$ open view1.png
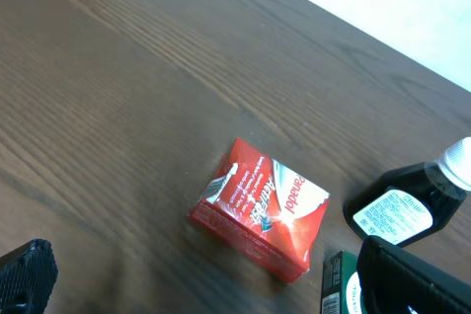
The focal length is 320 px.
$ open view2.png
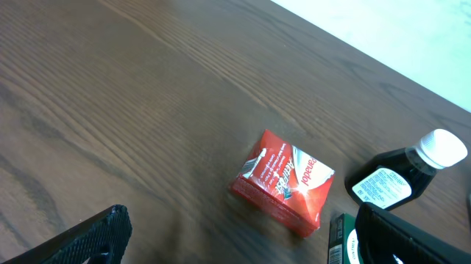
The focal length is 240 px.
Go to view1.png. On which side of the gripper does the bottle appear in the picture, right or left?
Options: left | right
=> right
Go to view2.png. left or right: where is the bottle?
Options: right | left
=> right
